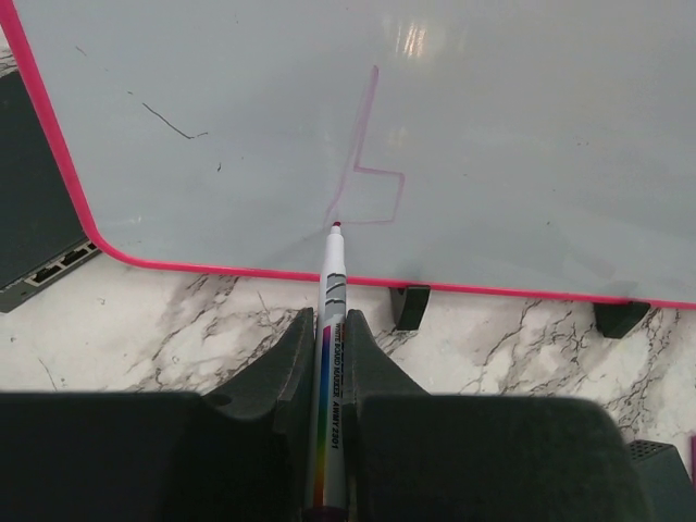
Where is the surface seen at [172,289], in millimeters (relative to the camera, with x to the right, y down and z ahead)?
(-98, 13, 233)

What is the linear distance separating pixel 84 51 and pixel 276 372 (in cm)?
12.7

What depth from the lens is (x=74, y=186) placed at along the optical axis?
0.179m

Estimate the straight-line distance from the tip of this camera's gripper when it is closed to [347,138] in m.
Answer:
0.073

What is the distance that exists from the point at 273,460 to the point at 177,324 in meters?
0.193

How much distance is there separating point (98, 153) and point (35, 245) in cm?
7.0

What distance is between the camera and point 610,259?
0.234 m

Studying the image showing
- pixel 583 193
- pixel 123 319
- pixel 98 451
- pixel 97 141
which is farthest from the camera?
pixel 123 319

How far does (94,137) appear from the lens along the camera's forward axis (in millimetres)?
161

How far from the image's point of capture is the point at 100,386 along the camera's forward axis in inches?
8.41

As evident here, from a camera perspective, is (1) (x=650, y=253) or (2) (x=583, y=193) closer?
(2) (x=583, y=193)

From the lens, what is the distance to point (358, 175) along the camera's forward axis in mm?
184

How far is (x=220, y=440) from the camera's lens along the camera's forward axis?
0.126ft

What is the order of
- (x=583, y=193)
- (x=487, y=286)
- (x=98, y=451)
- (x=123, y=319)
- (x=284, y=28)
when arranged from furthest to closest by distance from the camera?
(x=487, y=286), (x=123, y=319), (x=583, y=193), (x=284, y=28), (x=98, y=451)

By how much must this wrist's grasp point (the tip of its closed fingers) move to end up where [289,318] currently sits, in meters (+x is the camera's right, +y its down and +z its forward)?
(-0.028, 0.010, 0.092)

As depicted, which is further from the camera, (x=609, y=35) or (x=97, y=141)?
(x=97, y=141)

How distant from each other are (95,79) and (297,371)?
0.128 metres

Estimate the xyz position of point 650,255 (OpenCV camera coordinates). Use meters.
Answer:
(0.164, -0.006, 0.231)

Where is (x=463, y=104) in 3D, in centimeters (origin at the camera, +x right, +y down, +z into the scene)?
(4.2, -6.1, 15.9)

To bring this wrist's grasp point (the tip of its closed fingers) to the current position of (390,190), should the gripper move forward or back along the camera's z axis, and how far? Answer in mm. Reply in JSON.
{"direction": "forward", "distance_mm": 42}

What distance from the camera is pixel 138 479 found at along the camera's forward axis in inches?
1.24

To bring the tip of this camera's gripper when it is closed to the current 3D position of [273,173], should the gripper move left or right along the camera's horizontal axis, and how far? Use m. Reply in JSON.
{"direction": "left", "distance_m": 0.026}

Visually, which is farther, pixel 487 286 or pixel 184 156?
pixel 487 286

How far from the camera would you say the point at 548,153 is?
0.177 meters

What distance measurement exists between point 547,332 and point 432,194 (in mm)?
139

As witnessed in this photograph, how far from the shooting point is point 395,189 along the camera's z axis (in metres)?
0.190

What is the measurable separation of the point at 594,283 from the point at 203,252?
0.223m
